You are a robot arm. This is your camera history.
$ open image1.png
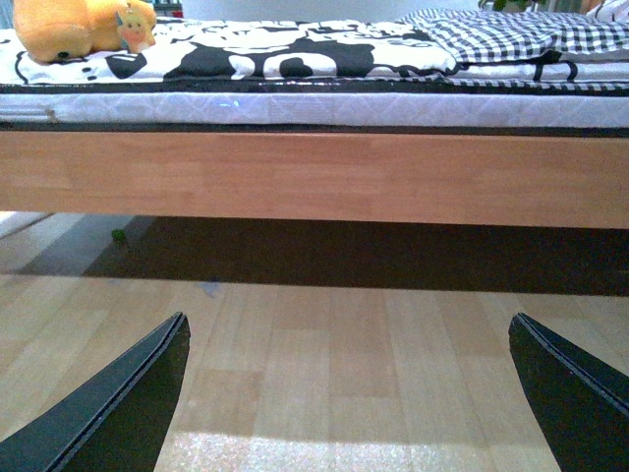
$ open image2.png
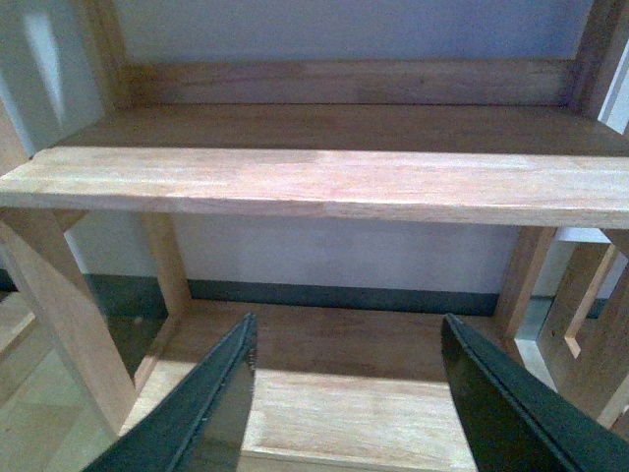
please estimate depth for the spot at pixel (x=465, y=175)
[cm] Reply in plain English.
35.3 cm, roughly.
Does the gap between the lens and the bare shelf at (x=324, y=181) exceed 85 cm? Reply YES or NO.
NO
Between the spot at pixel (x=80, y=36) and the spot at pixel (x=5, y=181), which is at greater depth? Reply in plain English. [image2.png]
Looks like the spot at pixel (x=80, y=36).
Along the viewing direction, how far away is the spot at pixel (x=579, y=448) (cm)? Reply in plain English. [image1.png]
Close to 7.9 cm.
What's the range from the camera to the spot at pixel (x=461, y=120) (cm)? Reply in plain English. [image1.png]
Roughly 68.2 cm.
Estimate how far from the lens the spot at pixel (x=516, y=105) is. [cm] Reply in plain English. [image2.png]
About 53.3 cm from the camera.
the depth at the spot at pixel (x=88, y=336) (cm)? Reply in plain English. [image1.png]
I'd say 84.1 cm.
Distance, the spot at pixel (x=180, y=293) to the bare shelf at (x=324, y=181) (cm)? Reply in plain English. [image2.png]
It comes to 54.8 cm.
